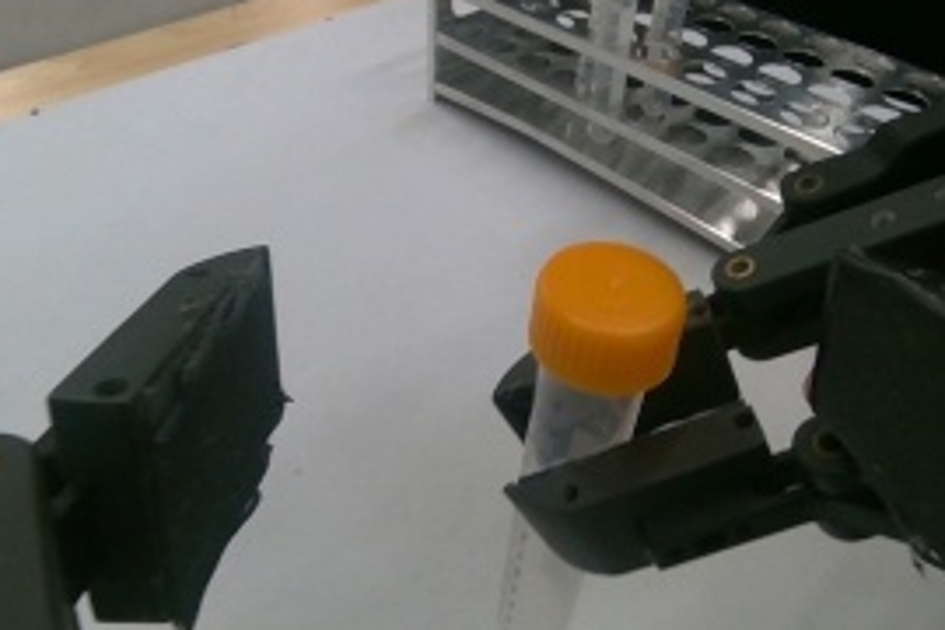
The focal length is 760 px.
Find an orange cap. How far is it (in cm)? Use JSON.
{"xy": [610, 292], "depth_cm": 10.3}
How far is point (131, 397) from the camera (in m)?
0.07
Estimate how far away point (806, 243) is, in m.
0.13
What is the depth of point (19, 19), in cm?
200.1
